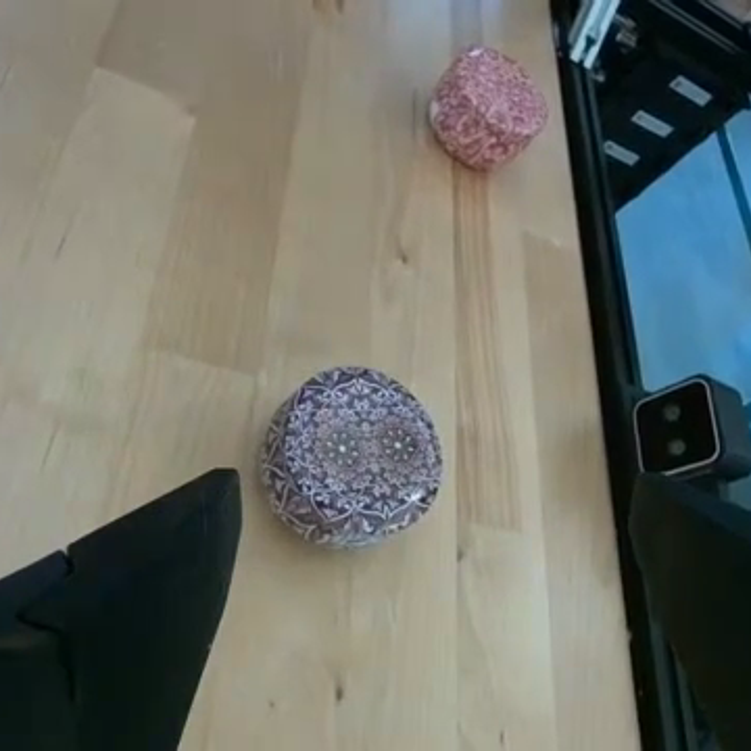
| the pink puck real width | 7cm |
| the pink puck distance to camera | 36cm |
